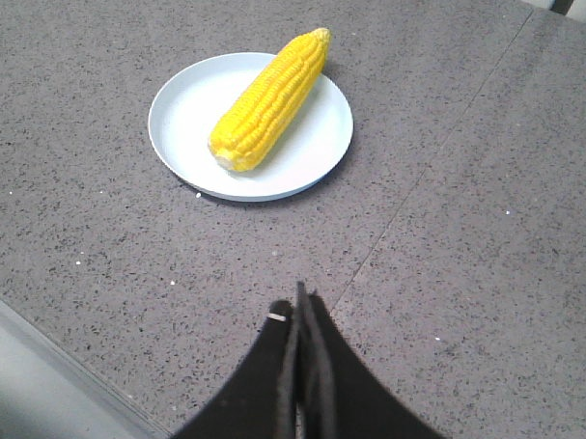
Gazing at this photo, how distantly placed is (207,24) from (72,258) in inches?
12.43

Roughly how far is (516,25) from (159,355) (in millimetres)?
545

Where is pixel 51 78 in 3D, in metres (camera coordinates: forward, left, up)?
(0.473, 0.241, 0.141)

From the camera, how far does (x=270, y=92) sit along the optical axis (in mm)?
404

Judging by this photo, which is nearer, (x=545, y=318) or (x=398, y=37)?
(x=545, y=318)

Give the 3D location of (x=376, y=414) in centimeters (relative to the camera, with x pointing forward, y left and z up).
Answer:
(6.9, -1.2, -2.8)

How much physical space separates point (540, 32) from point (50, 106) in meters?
0.55

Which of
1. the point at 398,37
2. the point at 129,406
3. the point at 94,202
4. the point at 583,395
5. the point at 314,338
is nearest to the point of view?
the point at 314,338

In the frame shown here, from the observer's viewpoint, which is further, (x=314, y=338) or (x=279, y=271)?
(x=279, y=271)

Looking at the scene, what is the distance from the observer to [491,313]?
0.36 meters

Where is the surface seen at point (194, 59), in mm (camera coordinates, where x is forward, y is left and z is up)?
(504, 105, 171)

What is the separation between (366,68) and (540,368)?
1.086ft

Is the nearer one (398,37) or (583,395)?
(583,395)

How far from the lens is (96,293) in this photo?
0.35 m

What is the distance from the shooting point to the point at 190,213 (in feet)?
1.28

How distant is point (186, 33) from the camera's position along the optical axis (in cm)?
52.8

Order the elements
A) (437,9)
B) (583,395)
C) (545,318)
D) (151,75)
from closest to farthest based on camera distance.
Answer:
1. (583,395)
2. (545,318)
3. (151,75)
4. (437,9)

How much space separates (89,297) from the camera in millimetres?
346

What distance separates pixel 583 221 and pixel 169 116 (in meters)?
0.38

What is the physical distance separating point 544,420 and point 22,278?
1.224ft

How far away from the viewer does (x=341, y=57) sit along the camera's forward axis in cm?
52.0

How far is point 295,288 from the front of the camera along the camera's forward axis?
35.9cm

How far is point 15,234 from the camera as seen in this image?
0.37 m
